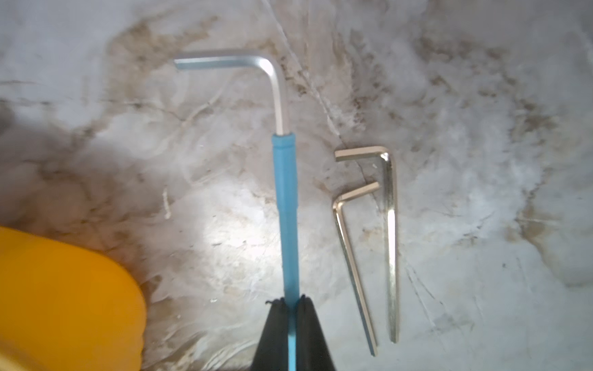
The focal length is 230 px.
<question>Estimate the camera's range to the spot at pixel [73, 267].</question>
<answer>11.6 cm.</answer>
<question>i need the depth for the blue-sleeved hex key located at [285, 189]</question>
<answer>7.0 cm.</answer>
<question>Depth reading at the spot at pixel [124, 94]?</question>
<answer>11.3 cm.</answer>
